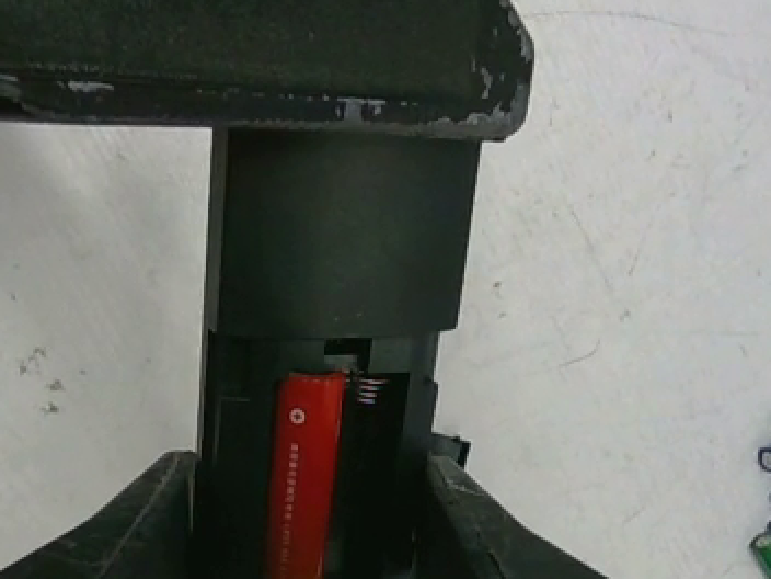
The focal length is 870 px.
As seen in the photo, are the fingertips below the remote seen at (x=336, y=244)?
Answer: Yes.
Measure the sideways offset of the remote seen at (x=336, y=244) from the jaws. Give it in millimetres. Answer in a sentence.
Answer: It comes to 5 millimeters to the right.
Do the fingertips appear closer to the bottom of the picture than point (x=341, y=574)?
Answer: No.
